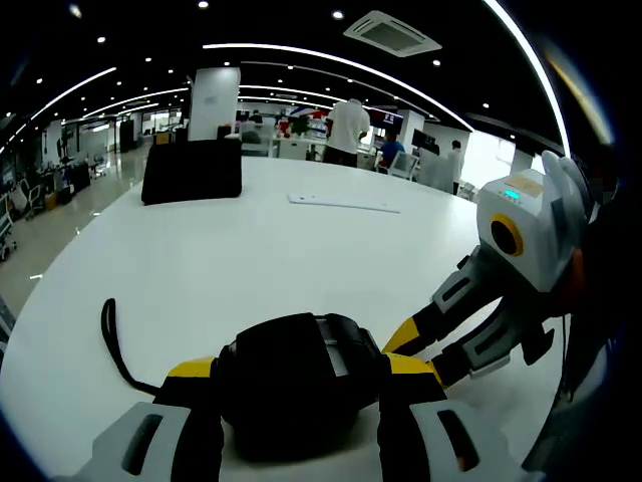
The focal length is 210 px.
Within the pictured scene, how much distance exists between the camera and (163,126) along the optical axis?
12.548 ft

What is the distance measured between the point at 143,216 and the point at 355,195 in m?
0.486

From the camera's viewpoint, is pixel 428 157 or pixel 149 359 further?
pixel 428 157

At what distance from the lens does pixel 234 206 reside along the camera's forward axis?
0.364 meters

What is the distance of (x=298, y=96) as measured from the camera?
5218 mm

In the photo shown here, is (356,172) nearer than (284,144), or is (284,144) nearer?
(356,172)

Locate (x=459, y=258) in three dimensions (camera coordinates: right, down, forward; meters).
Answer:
(0.297, 0.010, 0.347)

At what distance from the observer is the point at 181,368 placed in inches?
2.92

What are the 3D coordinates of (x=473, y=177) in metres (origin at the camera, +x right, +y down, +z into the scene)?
(4.419, -2.054, 4.214)

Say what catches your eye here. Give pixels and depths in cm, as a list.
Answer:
- tape measure (302, 377): 7.0 cm

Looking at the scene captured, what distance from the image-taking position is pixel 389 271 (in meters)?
0.271

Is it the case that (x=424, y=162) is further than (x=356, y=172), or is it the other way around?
(x=424, y=162)

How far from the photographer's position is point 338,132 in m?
2.220

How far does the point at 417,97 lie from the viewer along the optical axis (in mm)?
3932

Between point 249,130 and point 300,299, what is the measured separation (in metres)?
3.066

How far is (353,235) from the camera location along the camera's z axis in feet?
1.118

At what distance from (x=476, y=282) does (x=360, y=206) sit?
35.8cm

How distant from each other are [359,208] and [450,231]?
10.21 inches
